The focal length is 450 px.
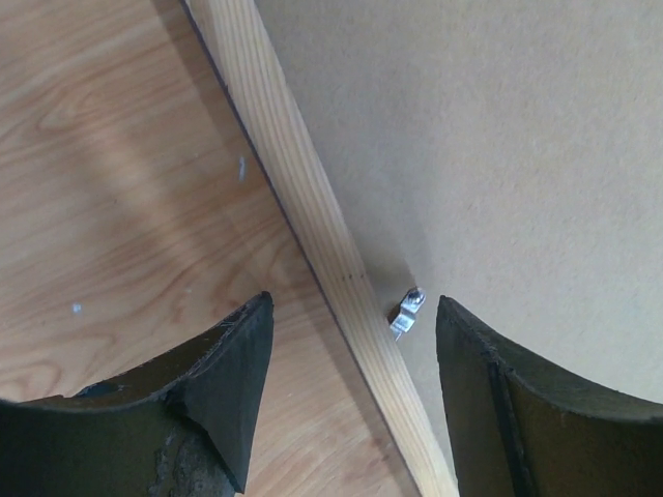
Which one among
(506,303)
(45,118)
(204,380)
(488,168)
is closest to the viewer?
(204,380)

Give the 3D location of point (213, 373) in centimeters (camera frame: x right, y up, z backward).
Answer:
(-2.2, -2.4, -8.7)

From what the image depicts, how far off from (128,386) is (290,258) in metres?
0.080

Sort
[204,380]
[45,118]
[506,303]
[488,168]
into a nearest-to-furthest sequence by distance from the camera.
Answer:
[204,380] < [45,118] < [488,168] < [506,303]

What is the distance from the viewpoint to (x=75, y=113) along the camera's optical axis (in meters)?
0.120

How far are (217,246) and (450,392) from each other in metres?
0.083

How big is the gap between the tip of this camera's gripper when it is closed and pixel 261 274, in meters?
0.032

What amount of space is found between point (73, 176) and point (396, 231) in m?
0.096

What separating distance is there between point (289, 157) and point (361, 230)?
0.116ft

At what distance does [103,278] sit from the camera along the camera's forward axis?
0.136m

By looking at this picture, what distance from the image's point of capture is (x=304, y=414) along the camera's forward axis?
0.175 m

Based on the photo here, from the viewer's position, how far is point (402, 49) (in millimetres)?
131

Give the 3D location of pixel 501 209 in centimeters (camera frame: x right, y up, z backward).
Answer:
(6.2, 1.4, -15.9)

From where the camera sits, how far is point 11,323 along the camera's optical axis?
133mm

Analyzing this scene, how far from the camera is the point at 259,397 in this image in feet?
0.421

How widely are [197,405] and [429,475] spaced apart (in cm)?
14.3

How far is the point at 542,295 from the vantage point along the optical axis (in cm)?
17.8

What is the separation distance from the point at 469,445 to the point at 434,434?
0.295 ft

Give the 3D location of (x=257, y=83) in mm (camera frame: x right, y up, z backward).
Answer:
(-19, 43, -118)

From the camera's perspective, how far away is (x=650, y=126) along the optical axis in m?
0.165

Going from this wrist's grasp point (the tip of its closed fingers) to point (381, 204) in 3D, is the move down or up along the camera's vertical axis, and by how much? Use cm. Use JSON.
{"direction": "up", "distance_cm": 3.3}

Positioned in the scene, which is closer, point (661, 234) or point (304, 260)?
point (304, 260)

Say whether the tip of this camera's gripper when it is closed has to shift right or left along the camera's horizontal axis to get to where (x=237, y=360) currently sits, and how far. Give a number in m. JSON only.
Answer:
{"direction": "left", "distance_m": 0.028}

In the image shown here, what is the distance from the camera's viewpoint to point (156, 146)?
0.421 ft

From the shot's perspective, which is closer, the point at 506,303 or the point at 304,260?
the point at 304,260

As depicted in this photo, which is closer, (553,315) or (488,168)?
(488,168)

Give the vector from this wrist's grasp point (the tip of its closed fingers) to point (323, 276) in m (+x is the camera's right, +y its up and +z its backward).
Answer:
(-0.010, 0.010, 0.007)
